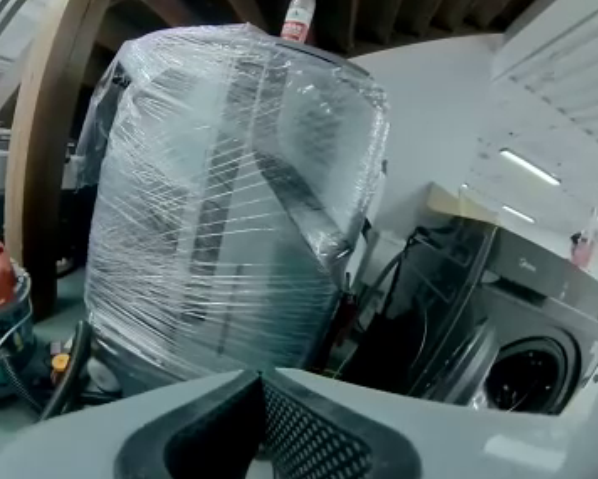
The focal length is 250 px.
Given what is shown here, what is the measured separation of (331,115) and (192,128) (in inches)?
10.70

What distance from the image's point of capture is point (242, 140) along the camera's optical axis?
45.3 cm

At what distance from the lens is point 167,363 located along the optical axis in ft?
1.757

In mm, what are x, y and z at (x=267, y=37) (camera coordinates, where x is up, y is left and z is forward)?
(401, 49, 426)

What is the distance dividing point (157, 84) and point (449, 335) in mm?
819

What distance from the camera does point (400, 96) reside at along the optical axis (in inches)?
65.70

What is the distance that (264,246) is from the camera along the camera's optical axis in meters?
0.492

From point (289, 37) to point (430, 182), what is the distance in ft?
5.318

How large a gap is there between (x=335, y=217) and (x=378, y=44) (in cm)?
177.5

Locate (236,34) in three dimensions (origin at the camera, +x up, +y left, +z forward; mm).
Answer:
(408, 111, 412)

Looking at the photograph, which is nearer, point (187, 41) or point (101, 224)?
point (187, 41)

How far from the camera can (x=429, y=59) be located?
5.198 ft

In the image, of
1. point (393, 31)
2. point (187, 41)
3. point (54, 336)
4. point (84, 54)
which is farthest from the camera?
point (393, 31)

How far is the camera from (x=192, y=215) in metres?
0.471

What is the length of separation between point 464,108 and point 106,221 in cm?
228.7

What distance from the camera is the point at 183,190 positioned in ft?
1.520

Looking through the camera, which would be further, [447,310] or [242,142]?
[447,310]

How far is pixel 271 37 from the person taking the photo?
433mm

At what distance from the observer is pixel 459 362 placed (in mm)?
514

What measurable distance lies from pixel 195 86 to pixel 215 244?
1.042ft

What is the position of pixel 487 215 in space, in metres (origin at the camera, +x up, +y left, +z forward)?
(0.135, -1.082, 1.310)

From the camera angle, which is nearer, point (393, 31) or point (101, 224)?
point (101, 224)

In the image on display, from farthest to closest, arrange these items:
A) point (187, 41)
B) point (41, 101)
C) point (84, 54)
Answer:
1. point (84, 54)
2. point (41, 101)
3. point (187, 41)
